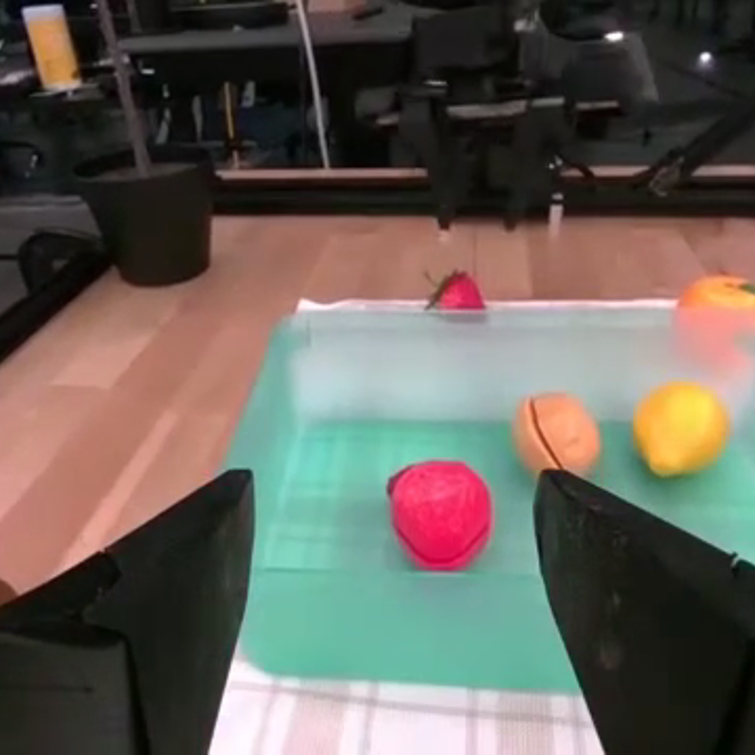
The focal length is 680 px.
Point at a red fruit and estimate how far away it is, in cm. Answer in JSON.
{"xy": [441, 514], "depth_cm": 27.6}
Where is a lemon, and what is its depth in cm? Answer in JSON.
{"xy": [684, 426], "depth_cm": 31.9}
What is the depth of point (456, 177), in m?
0.483
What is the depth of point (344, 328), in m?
0.371
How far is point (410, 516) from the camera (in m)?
0.282
